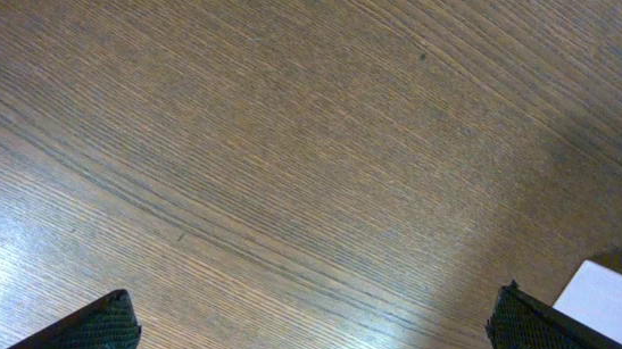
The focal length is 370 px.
Q1. Not the pixel distance, the real one: how far is the spot at pixel (x=155, y=66) from the spot at pixel (x=6, y=292)?
A1. roughly 16 cm

Q2. Depth estimate for the spot at pixel (x=88, y=79), please.
A2. roughly 21 cm

Q3. does the spot at pixel (x=89, y=121) sit further than 15 cm away from the lens
(yes/no)
A3. yes

Q4. How far is the spot at pixel (x=88, y=79) from the spot at pixel (x=357, y=320)?
A4. roughly 22 cm

Q5. Between the spot at pixel (x=89, y=121) and the spot at pixel (x=467, y=69), how far is it?
A5. roughly 22 cm

Q6. Give me the depth of the spot at pixel (x=6, y=292).
A6. roughly 22 cm

Q7. is the camera less than 10 cm away from the spot at pixel (x=357, y=320)
(yes/no)
A7. no

Q8. Depth of the spot at pixel (x=467, y=69) from the viewer?
A8. roughly 22 cm

